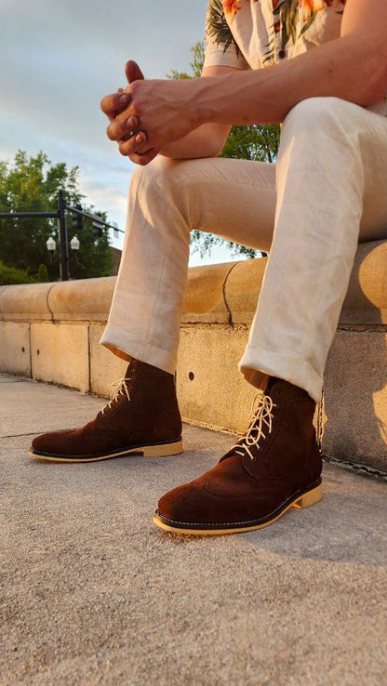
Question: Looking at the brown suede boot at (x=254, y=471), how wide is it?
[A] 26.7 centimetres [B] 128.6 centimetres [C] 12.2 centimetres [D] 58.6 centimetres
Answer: C

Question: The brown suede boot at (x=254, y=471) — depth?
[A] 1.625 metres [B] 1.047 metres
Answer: B

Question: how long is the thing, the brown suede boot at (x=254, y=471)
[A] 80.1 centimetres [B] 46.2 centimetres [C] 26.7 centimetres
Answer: C

